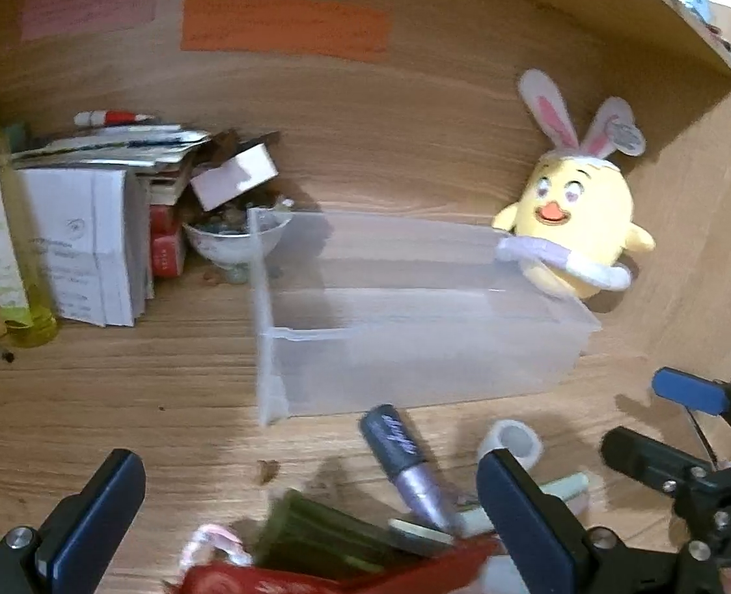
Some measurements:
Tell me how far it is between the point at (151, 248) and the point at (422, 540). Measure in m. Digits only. 0.303
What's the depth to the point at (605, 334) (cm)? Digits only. 42.1
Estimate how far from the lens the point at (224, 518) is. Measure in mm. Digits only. 179
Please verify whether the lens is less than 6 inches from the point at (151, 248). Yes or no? no
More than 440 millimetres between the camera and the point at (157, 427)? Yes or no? no
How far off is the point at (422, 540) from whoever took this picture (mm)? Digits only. 169
